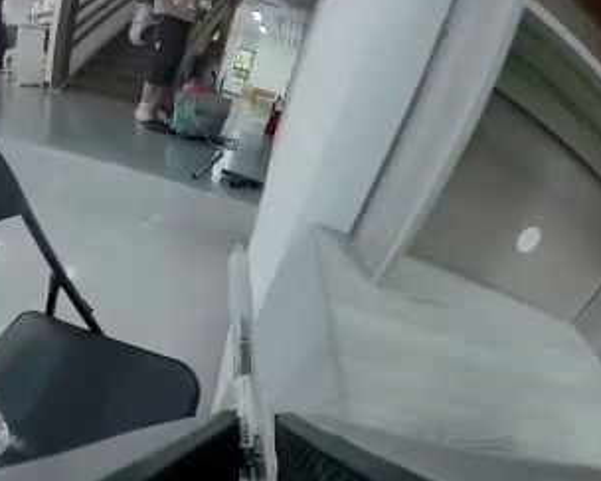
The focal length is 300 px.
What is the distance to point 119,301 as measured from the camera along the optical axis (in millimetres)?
1091

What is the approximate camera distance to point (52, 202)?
1.429m

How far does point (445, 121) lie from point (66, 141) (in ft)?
6.875

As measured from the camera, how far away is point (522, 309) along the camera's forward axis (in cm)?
49.0

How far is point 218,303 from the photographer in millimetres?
1279

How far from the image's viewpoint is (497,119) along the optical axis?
15.12 inches

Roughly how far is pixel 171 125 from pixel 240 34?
2.213 meters

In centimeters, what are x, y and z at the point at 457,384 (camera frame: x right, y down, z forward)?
(14.8, 12.8, 24.3)

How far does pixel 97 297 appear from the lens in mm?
1062

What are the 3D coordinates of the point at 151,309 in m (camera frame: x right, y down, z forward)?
(-0.621, 0.285, 1.121)

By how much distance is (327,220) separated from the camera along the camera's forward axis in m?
0.464

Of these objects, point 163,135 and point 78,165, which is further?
point 163,135

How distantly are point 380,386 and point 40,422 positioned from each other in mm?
472

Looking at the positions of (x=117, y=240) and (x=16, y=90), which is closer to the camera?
(x=117, y=240)

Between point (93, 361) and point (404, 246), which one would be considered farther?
point (93, 361)

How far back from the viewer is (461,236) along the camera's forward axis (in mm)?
475

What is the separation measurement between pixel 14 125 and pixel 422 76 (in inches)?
98.34

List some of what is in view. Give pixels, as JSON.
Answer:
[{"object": "pen", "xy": [244, 347]}]
